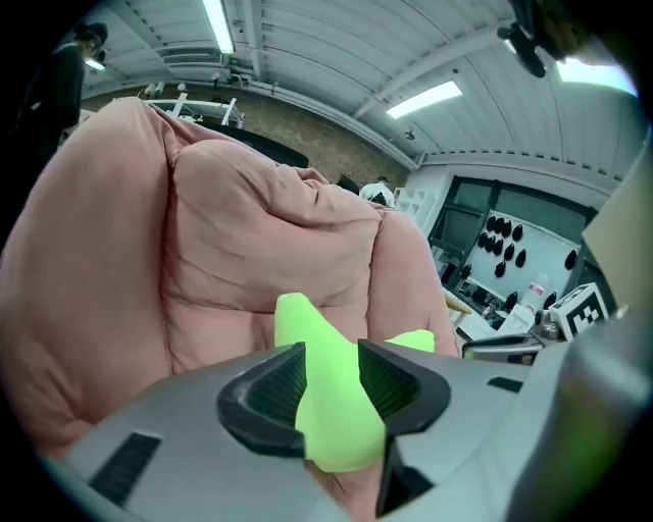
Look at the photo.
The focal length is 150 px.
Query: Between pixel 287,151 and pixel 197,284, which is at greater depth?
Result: pixel 287,151
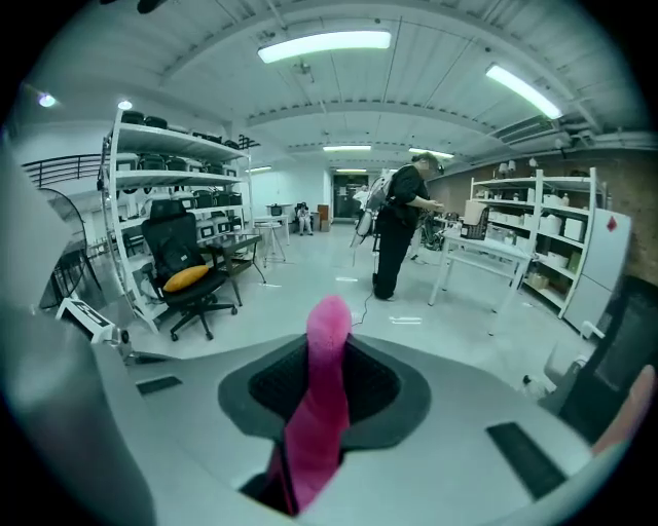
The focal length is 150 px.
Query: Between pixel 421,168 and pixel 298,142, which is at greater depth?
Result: pixel 298,142
